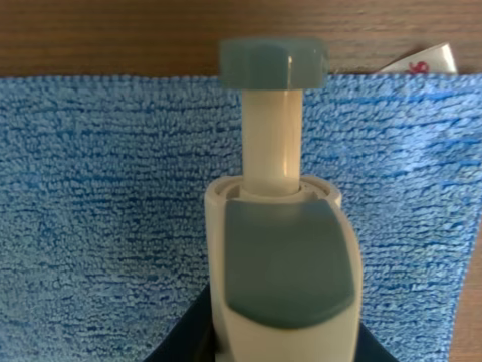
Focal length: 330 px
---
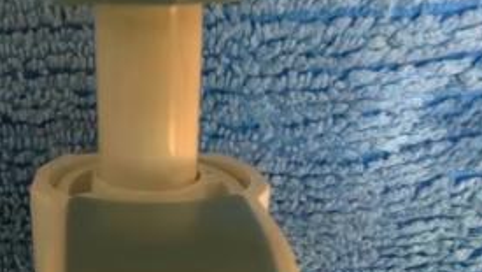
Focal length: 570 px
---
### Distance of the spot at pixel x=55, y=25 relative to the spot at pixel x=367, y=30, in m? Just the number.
0.048

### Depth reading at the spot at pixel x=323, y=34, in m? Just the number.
0.093

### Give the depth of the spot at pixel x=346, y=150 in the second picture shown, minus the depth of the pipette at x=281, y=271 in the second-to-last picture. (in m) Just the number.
0.040

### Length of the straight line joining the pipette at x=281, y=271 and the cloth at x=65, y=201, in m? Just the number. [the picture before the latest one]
0.084

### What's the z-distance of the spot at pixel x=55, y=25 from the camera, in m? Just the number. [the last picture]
0.088

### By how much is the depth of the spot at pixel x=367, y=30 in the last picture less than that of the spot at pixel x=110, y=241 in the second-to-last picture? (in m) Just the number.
0.022

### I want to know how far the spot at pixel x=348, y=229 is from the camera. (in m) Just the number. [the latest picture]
0.103

